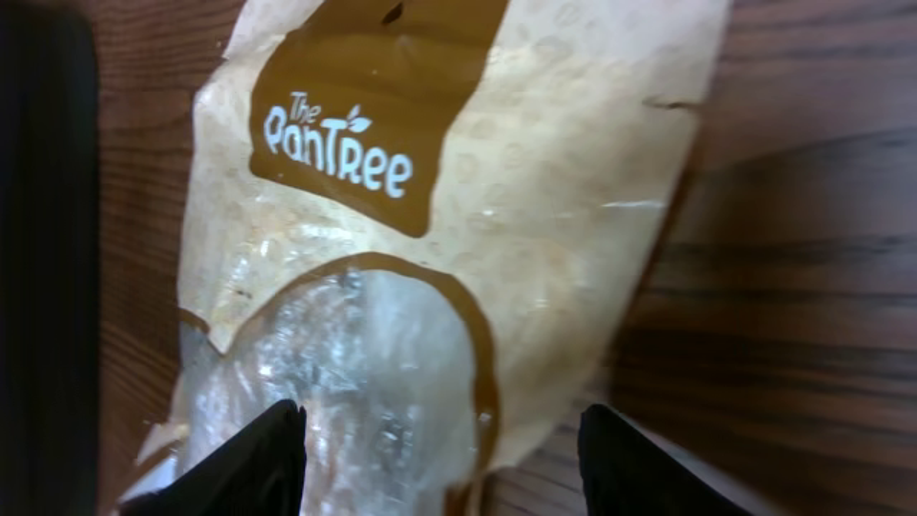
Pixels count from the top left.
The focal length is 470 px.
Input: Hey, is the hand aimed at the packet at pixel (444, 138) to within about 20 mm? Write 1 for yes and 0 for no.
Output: 0
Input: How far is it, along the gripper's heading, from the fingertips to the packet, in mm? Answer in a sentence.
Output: That'd be 29 mm.
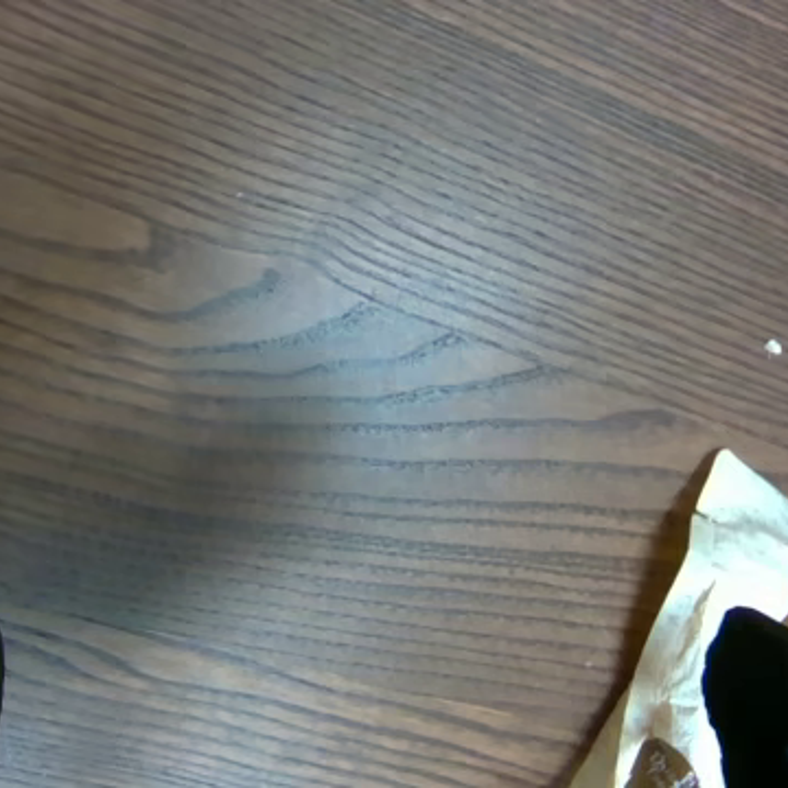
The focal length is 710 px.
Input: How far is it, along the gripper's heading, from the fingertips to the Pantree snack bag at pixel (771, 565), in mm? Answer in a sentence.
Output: That'd be 139 mm.
